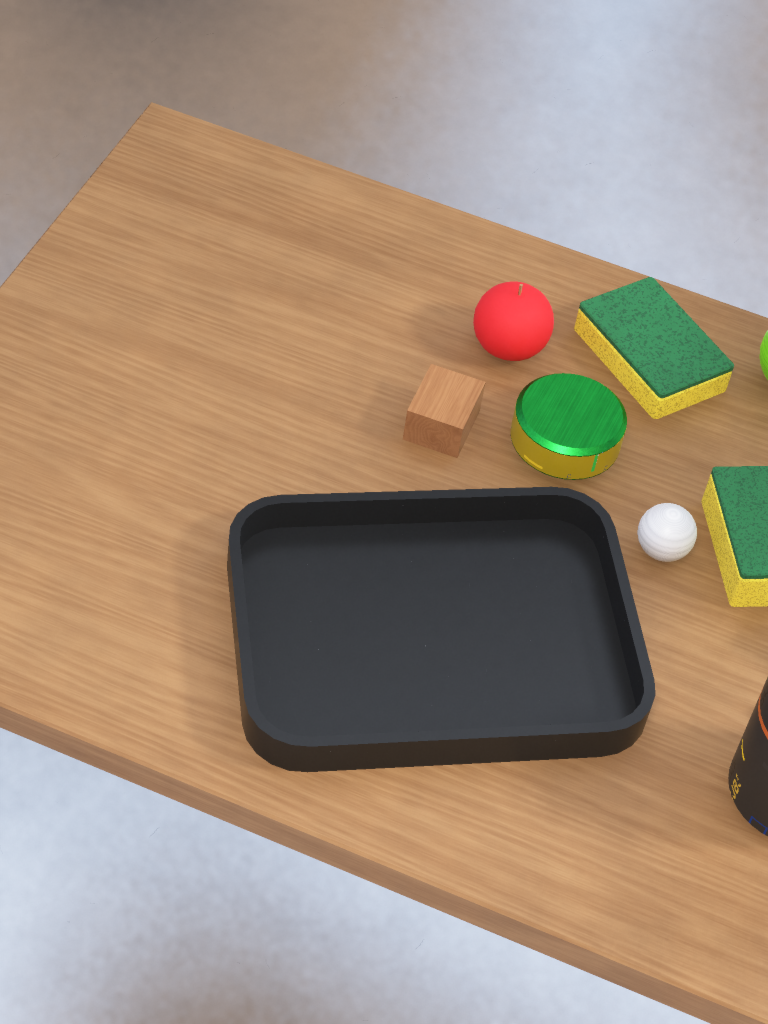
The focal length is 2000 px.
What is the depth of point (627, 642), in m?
1.390
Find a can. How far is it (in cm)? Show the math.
Position in the image: (568, 426)
Endpoints: (514, 414), (623, 438)
Size in pixels = √((623 - 514)² + (438 - 414)²) = 112 px
True size ≈ 8.4 cm
Depth = focal length × true size / size in pixels = 2000 × 8.4 / 112 = 150.0 cm
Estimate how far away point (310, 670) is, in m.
1.365
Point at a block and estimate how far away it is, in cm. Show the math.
Position in the image: (443, 410)
Endpoints: (430, 448), (456, 372)
Size in pixels = √((456 - 430)² + (448 - 372)²) = 80 px
True size ≈ 6.2 cm
Depth = focal length × true size / size in pixels = 2000 × 6.2 / 80 = 155.0 cm
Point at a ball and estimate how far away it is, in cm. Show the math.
Position in the image: (667, 532)
Endpoints: (638, 532), (696, 532)
Size in pixels = 696 - 638 = 58 px
True size ≈ 4.1 cm
Depth = focal length × true size / size in pixels = 2000 × 4.1 / 58 = 141.4 cm
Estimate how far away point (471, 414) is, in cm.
150.3
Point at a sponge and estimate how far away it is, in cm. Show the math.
Position in the image: (653, 347)
Endpoints: (606, 293), (701, 400)
Size in pixels = √((701 - 606)² + (400 - 293)²) = 143 px
True size ≈ 11.7 cm
Depth = focal length × true size / size in pixels = 2000 × 11.7 / 143 = 163.6 cm
